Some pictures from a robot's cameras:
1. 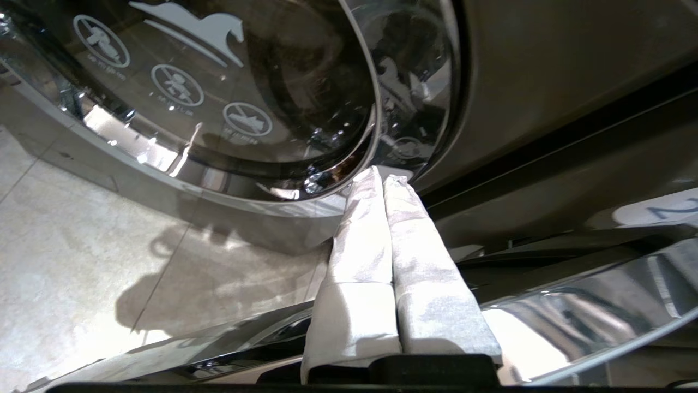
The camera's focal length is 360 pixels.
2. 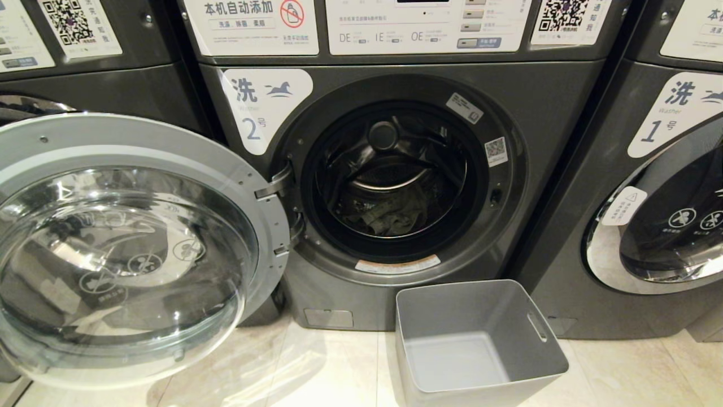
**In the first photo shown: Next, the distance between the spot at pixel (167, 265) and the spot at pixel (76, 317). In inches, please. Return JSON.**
{"answer_in": 7.4}

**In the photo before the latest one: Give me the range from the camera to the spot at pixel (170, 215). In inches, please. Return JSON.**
{"answer_in": 33.1}

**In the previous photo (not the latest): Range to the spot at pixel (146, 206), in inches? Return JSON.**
{"answer_in": 32.4}

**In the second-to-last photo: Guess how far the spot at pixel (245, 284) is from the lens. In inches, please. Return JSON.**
{"answer_in": 33.9}

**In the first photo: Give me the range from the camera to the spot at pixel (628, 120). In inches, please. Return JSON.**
{"answer_in": 12.0}

